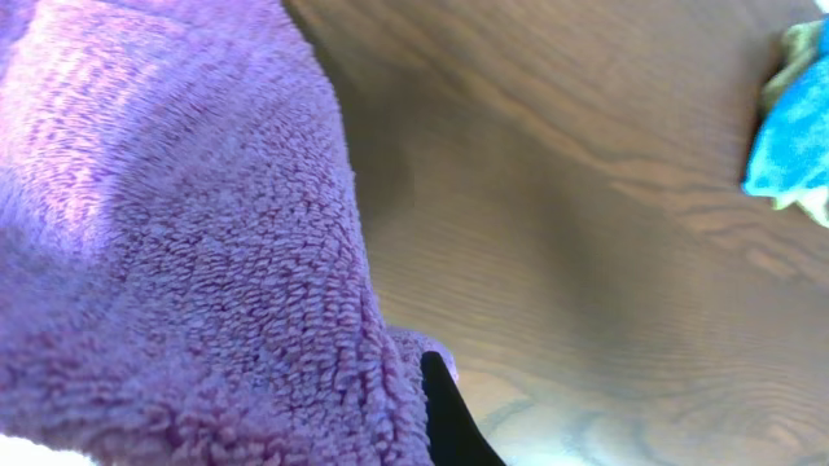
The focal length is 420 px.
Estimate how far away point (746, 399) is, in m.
0.440
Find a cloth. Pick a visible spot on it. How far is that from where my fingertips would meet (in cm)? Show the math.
Where the fingertips would meet: at (409, 385), depth ≈ 9.5 cm
Cloth: at (786, 175), depth ≈ 42.6 cm
Ahead = object depth - fingertip depth = 42.6 - 9.5 = 33.1 cm
Right of the fingertips ≈ 38.5 cm
Down from the fingertips ≈ -9.2 cm
Total distance = √(ahead² + right² + down²) = √(33.1² + 38.5² + (-9.2)²) = 51.6 cm
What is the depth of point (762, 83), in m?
0.454
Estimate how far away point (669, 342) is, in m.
0.380
